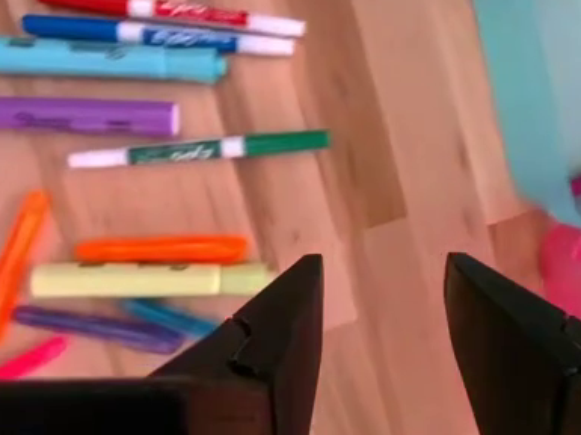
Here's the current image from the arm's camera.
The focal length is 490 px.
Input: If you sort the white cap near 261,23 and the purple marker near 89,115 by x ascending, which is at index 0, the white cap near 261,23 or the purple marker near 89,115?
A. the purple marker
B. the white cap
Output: A.
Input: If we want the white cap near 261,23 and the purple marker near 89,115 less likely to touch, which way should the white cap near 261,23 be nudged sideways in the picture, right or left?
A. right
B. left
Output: A.
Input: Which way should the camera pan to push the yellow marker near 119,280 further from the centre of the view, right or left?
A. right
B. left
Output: A.
